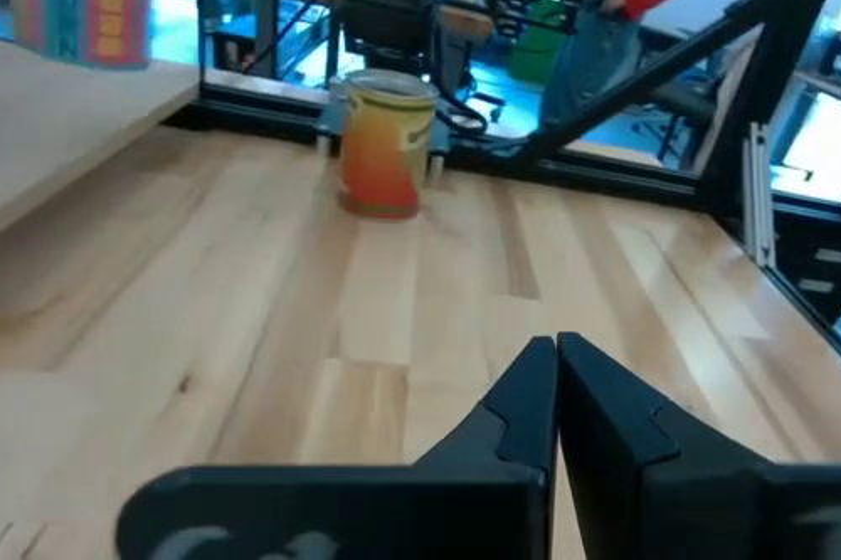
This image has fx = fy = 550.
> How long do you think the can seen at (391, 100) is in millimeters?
111mm
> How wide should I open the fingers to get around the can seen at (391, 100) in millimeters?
64mm
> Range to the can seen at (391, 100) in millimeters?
378mm
